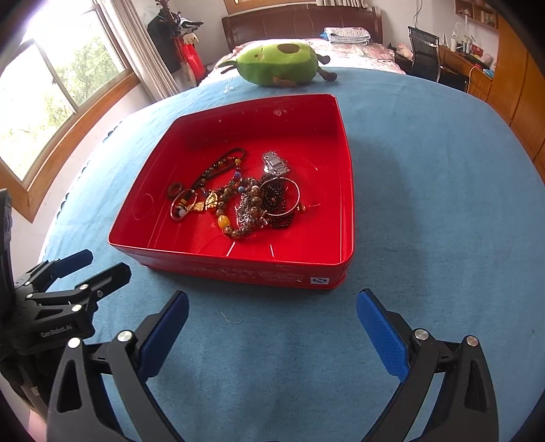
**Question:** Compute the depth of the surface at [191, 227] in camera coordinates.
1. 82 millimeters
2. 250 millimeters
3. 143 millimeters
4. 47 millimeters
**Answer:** 2. 250 millimeters

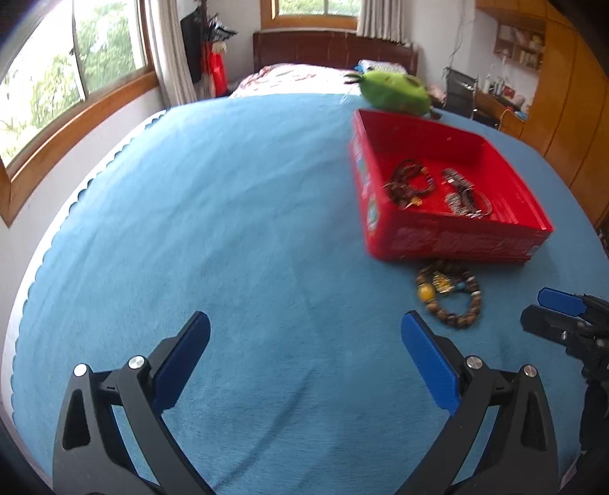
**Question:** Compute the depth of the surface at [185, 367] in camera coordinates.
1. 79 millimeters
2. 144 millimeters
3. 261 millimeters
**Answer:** 1. 79 millimeters

